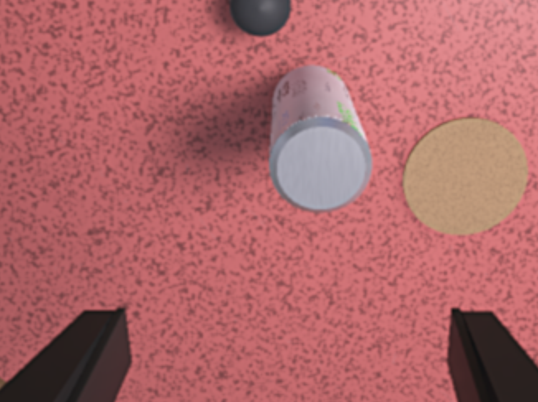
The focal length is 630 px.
shift to point the gripper at the ball	Left 0.031 meters; up 0.050 meters.
tip-to-pixel [340, 391] offset	Right 0.022 meters; down 0.274 meters; forward 0.287 meters.
the coaster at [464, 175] L/R of the fingertips	Right.
jaw tip to the can distance	0.158 meters.
the coaster distance to camera	0.466 meters.
